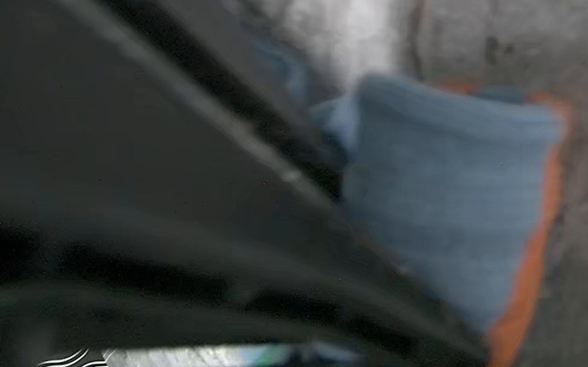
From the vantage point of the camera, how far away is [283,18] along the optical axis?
0.093 metres

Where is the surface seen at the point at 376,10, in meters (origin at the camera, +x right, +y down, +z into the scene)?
(0.015, -0.030, 0.072)

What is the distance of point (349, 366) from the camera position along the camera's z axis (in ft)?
0.207

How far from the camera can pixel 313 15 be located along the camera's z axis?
0.085 m

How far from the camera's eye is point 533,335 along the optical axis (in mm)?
74

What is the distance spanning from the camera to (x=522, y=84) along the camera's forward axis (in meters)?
0.055

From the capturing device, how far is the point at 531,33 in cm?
5.2

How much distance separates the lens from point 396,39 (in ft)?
0.232

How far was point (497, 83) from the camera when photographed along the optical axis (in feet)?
0.193

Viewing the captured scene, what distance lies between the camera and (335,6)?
7.9cm
